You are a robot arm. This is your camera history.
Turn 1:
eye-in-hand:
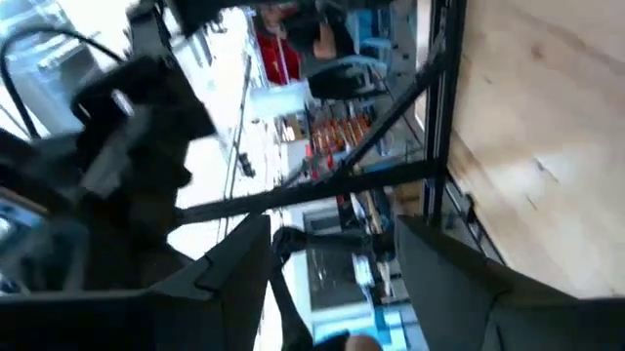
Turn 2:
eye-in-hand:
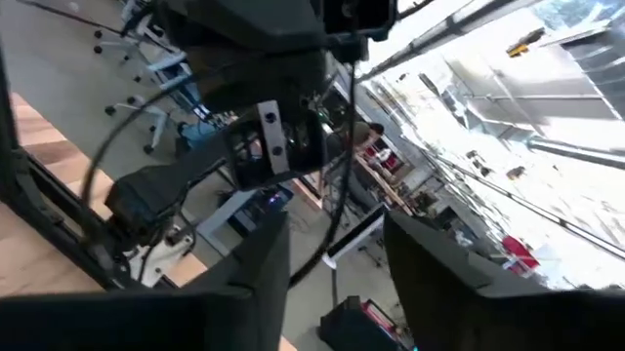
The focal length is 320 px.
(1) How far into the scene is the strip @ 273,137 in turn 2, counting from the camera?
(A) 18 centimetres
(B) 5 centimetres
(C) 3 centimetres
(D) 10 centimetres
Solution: (A) 18 centimetres
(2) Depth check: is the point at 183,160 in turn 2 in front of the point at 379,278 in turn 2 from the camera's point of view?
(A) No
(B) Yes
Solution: (B) Yes
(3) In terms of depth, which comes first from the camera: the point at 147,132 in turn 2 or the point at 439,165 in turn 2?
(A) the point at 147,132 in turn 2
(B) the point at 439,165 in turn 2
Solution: (A) the point at 147,132 in turn 2
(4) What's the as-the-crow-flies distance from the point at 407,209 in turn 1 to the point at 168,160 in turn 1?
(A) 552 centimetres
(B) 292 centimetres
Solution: (B) 292 centimetres
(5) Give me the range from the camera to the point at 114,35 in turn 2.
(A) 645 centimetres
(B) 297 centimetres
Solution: (B) 297 centimetres
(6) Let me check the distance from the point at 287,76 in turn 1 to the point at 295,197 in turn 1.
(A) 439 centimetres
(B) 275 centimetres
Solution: (A) 439 centimetres
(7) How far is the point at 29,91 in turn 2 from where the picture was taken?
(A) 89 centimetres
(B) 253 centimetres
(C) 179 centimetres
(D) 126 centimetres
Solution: (C) 179 centimetres
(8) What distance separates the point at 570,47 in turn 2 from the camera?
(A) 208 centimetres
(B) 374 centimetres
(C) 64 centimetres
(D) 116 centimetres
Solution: (A) 208 centimetres
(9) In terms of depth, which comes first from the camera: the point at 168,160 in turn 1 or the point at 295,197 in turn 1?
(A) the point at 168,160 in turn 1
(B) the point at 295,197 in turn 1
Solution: (A) the point at 168,160 in turn 1
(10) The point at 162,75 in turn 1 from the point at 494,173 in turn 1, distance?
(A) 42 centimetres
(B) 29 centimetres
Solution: (A) 42 centimetres
